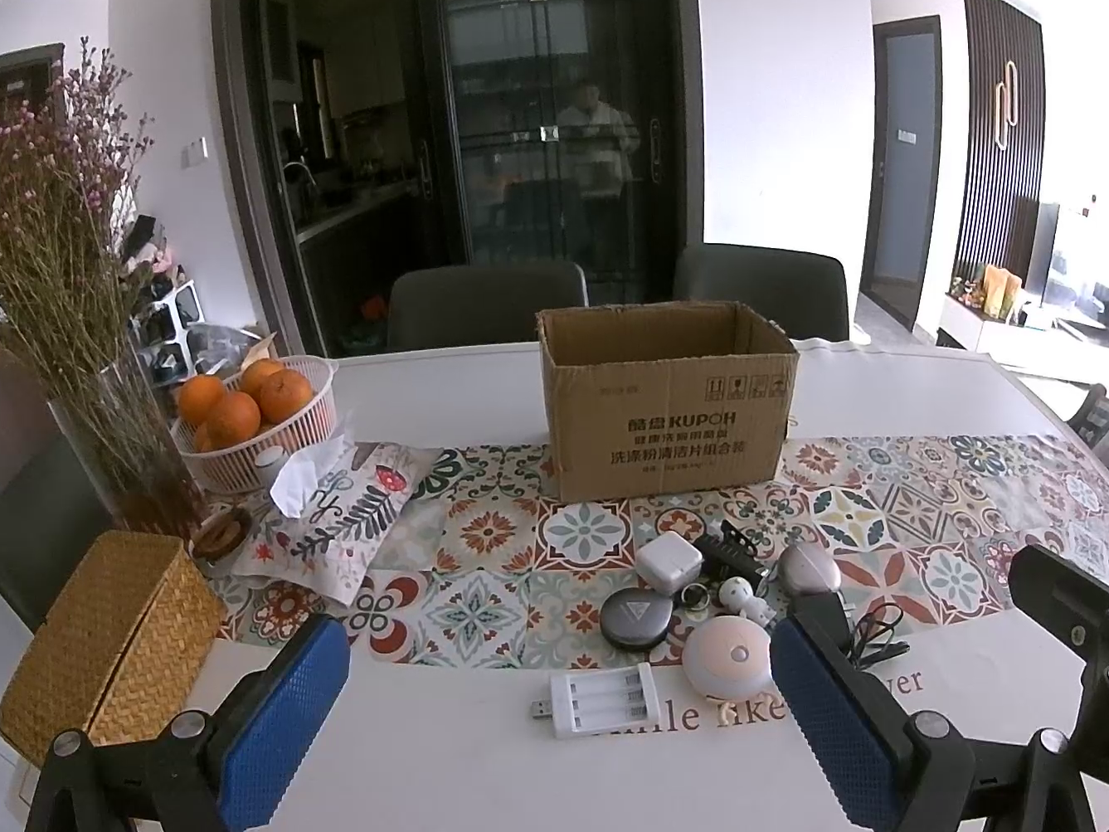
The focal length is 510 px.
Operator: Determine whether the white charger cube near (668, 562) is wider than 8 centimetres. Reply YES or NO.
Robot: NO
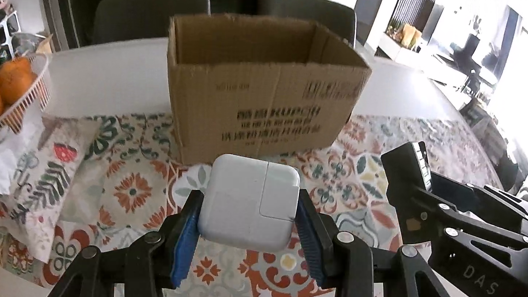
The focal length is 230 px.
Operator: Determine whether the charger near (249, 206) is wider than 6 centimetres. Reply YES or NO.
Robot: NO
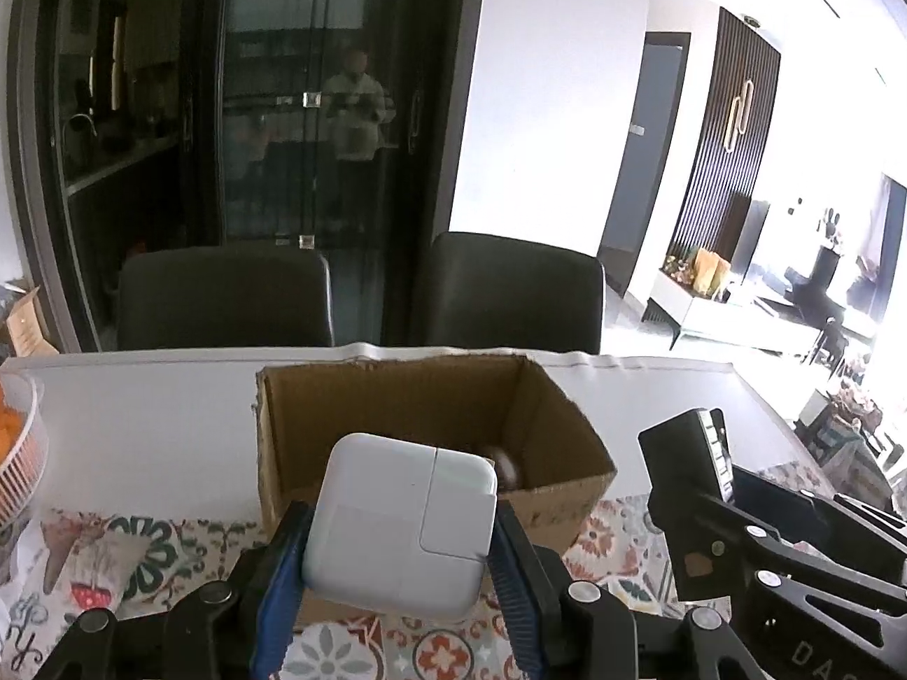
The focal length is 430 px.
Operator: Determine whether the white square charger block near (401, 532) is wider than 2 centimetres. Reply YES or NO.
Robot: YES
